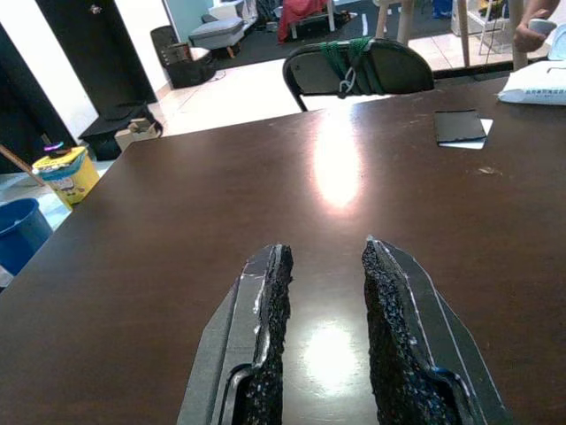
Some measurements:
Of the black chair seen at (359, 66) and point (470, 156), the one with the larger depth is the black chair seen at (359, 66).
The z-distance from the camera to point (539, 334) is 10 inches.
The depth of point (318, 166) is 19 inches.
